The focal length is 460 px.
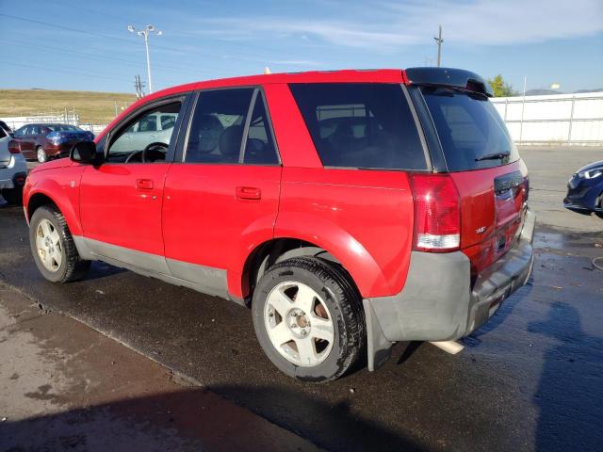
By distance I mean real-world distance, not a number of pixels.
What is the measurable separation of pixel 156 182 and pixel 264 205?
42.6 inches

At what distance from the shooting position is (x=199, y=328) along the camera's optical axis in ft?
12.2

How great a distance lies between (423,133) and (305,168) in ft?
2.37

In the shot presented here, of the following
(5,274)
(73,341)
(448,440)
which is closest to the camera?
(448,440)

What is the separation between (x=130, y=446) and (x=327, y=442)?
101 centimetres

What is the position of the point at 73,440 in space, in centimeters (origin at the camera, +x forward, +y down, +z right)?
(239, 112, -119)

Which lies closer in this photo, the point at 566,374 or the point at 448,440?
the point at 448,440

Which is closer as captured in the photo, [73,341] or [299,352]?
[299,352]

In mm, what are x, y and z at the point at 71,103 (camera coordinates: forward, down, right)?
(77125, -20711, -38804)

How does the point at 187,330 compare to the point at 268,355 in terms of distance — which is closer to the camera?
the point at 268,355

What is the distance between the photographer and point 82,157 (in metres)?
3.93

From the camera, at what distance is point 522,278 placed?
3.01 m

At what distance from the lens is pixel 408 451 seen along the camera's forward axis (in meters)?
2.30

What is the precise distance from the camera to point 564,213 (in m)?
7.85

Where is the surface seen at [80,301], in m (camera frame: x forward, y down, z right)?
(4.25, 0.70, -2.05)

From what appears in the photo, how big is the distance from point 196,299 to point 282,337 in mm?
1607

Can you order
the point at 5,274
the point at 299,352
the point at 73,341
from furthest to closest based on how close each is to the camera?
the point at 5,274 → the point at 73,341 → the point at 299,352

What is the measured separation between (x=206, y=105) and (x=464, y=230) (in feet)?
6.86

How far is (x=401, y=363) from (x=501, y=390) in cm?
64

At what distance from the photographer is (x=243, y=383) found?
2.91 metres

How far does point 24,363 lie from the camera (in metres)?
3.19

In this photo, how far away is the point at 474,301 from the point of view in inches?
97.0

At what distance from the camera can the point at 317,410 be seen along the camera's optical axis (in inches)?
104
